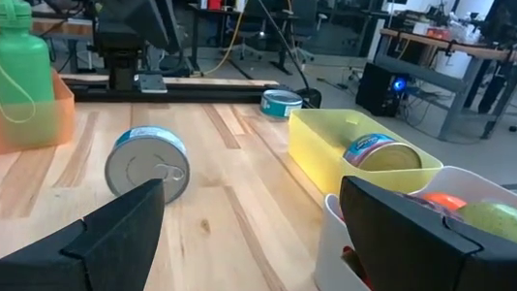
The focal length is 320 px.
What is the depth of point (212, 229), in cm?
32.7
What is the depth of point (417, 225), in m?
0.070
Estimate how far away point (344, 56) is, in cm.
511.3
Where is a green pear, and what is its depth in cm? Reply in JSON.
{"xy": [495, 217], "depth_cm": 21.9}
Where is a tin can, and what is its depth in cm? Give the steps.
Position in the image: (377, 153)
Endpoints: (346, 152), (415, 152)
Size in the image = 415 − 346 = 69 px
Physical size ≈ 7.8 cm
Distance from the camera = focal length × physical size / size in the image = 320 × 7.8 / 69 = 36.2 cm
